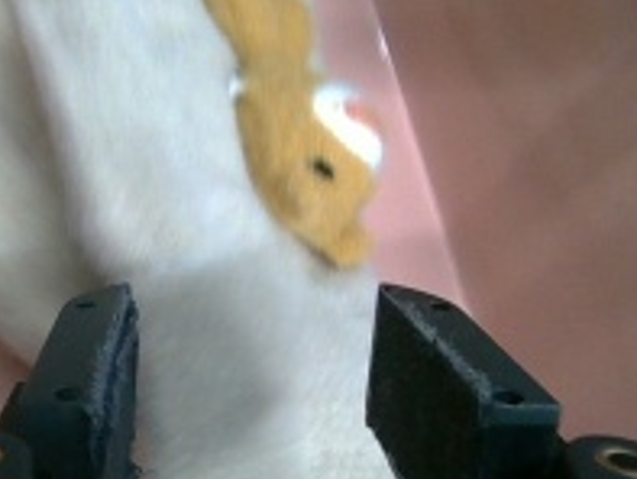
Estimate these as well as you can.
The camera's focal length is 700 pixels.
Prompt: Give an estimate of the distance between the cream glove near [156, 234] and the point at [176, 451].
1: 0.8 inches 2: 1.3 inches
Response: 2: 1.3 inches

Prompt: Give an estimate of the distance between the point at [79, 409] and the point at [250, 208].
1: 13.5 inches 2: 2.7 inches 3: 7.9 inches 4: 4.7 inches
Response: 2: 2.7 inches

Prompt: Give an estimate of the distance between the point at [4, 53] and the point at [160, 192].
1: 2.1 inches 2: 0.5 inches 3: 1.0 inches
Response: 1: 2.1 inches

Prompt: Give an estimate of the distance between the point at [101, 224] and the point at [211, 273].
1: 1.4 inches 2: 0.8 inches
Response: 2: 0.8 inches

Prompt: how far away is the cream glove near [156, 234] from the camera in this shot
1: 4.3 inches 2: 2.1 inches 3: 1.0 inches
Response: 1: 4.3 inches

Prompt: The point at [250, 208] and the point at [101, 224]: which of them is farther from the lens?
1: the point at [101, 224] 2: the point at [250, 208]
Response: 2: the point at [250, 208]

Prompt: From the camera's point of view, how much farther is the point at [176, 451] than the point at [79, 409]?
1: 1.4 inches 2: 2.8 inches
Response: 1: 1.4 inches

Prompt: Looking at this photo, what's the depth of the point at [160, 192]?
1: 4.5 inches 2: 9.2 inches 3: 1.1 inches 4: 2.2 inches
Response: 1: 4.5 inches

